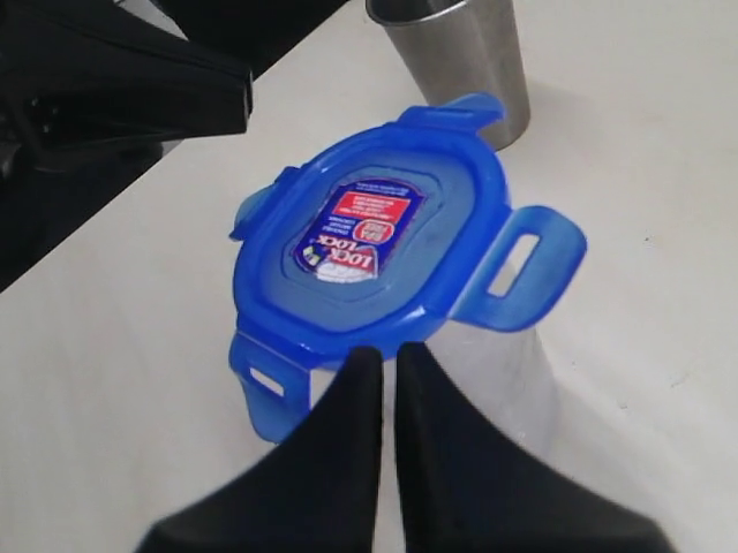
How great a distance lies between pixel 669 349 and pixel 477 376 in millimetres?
131

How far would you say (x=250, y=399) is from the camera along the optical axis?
169mm

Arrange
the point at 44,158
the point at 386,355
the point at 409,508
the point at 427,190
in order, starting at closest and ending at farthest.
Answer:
the point at 409,508
the point at 386,355
the point at 427,190
the point at 44,158

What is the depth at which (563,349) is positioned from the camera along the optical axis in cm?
30.4

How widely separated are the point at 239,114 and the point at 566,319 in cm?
20.9

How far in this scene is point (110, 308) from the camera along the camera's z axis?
0.489m

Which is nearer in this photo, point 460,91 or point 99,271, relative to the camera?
point 460,91

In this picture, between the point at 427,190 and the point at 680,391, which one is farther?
the point at 680,391

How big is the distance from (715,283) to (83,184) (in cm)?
106.2

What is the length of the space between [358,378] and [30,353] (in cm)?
50.1

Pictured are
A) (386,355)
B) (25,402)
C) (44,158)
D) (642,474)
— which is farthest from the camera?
(25,402)

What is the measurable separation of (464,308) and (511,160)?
0.280 meters

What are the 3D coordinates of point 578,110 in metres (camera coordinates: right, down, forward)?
(0.145, -0.099, 0.395)

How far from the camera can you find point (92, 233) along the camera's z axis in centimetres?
57.1

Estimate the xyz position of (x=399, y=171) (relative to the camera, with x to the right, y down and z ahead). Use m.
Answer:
(0.010, -0.026, 0.177)

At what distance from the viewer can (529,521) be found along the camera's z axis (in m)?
0.055

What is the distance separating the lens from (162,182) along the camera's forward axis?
0.570m

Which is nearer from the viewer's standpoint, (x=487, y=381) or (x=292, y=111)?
(x=487, y=381)

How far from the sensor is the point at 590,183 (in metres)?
0.356

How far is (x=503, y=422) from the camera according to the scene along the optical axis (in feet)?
0.783

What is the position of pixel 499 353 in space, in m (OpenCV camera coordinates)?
(0.048, 0.037, 0.210)

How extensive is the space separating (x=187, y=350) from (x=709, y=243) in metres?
0.343

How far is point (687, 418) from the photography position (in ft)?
0.859
